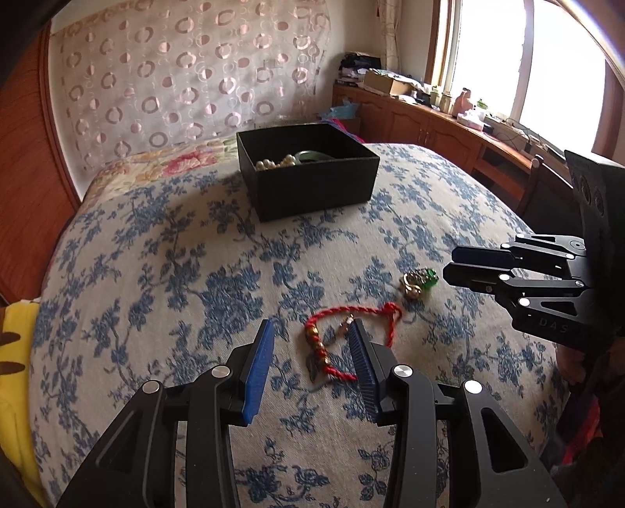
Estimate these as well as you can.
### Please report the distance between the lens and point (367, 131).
About 66.7 inches

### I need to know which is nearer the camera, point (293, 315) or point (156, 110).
Point (293, 315)

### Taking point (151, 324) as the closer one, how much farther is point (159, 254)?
About 1.8 inches

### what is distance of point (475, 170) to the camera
About 41.3 inches

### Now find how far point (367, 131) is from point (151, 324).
About 78.8 inches

